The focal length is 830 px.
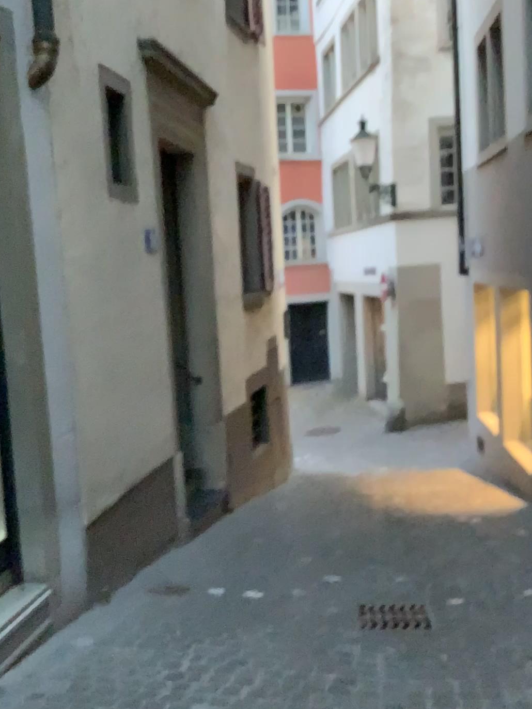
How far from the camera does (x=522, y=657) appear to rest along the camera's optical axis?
3.67 meters

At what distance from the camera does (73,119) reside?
4397 mm

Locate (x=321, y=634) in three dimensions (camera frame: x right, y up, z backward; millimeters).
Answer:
(260, -1335, -4006)

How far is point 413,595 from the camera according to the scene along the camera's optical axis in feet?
15.0

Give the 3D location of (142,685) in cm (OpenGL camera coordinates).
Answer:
(-50, -134, -337)

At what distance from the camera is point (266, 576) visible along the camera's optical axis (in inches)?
194

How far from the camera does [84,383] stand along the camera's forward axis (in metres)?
4.42

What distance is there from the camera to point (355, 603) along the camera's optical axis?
14.7 feet

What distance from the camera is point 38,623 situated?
12.6 ft

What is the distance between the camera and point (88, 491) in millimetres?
4572

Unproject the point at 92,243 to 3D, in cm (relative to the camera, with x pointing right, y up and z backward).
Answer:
(-96, 61, -457)

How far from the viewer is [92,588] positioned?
174 inches
